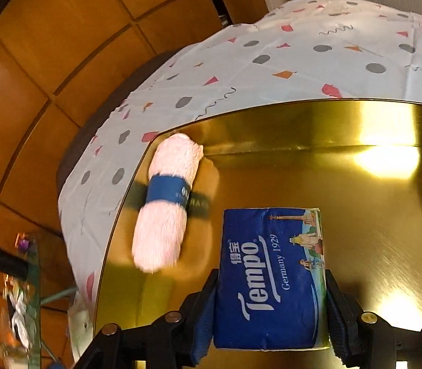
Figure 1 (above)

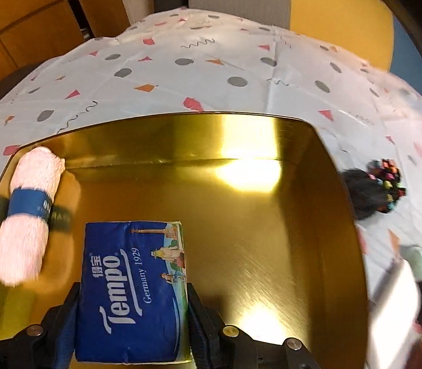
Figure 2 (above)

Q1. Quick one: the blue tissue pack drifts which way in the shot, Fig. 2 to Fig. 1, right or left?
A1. right

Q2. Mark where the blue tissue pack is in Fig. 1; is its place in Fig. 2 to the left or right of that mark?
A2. left

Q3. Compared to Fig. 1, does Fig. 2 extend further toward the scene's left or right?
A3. right

